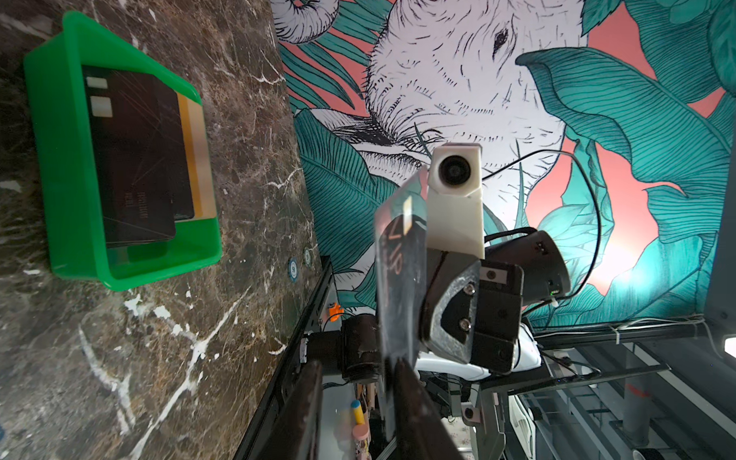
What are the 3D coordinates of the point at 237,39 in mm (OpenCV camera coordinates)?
(-187, -255, 370)

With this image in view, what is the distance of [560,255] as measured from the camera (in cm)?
24.7

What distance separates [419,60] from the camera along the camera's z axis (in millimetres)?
614

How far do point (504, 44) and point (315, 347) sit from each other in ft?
2.284

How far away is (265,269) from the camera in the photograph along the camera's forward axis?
1.223ft

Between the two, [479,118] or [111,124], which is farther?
[479,118]

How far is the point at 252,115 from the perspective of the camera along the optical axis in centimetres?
39.0

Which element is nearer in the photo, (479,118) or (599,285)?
(479,118)

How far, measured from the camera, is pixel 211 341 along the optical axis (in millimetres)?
252

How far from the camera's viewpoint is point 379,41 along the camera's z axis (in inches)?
23.91

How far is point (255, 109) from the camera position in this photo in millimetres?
400

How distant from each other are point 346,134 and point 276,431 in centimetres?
65.4

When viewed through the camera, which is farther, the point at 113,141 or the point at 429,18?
the point at 429,18

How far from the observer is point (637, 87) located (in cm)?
60.8

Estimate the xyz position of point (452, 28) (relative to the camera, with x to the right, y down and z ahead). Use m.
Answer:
(0.185, -0.418, 0.596)

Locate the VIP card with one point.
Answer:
(396, 277)

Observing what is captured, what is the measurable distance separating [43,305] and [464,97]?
70.9 cm

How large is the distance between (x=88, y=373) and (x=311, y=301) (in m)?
0.399
